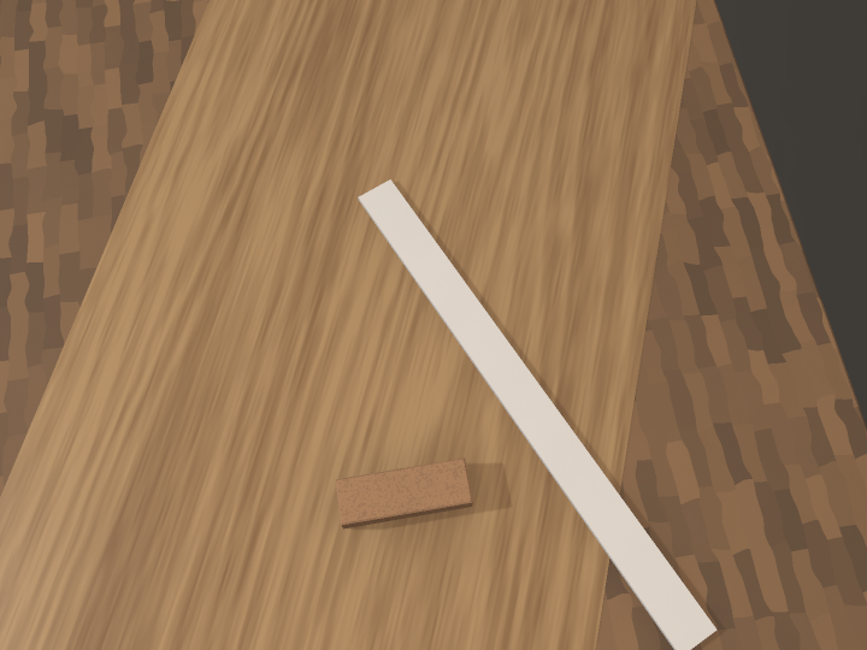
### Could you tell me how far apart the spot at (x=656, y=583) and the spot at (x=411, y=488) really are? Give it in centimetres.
around 12.2 cm

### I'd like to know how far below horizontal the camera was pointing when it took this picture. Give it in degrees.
around 69°

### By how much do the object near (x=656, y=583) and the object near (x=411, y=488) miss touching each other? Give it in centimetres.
around 3.3 cm

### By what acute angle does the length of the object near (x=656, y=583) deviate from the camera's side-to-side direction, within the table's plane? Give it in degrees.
around 57°

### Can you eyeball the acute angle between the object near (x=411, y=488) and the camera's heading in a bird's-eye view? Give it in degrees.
around 81°

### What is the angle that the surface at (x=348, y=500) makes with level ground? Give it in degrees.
around 0°

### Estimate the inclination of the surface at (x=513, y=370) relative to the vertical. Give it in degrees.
around 90°

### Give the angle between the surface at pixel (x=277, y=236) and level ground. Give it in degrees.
around 0°

